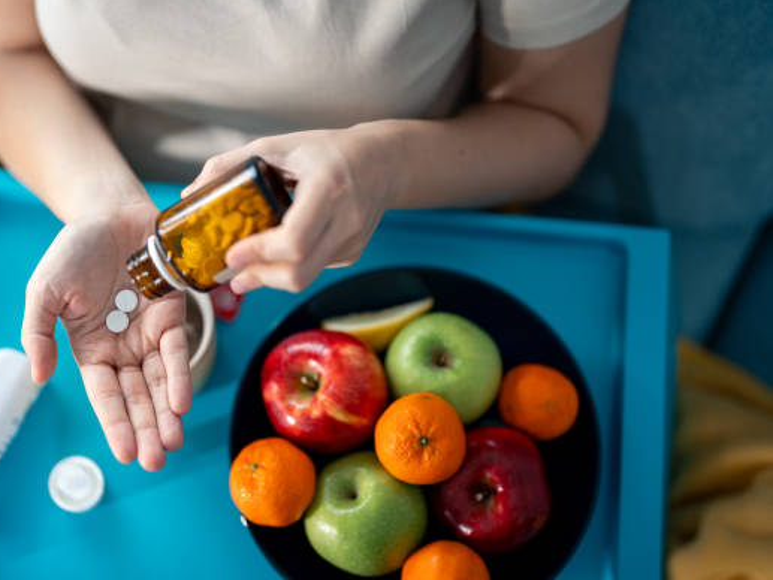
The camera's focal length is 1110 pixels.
### How wide is the green apple at [364, 516], so I know how far to open the claw, in millimeters? Tell me briefly.
Around 75 mm, I'd say.

### How wide is the red apple at [323, 390] where the fingers would close on it, in millimeters? Tell me briefly.
Probably around 80 mm.

### How long is the lemon slice at [379, 322] physically, in millimeters? Tell me briefly.
My estimate is 76 mm.

### Please tell me how long the amber pill bottle at [208, 230] is. In millimeters, please. Tell me briefly.
About 102 mm.

### Would a 100 mm slot accommodate the amber pill bottle at [208, 230] widthwise? (yes/no)
Yes

### Could a parallel gripper set to 10 mm close around the lemon slice at [379, 322]? (yes/no)
No

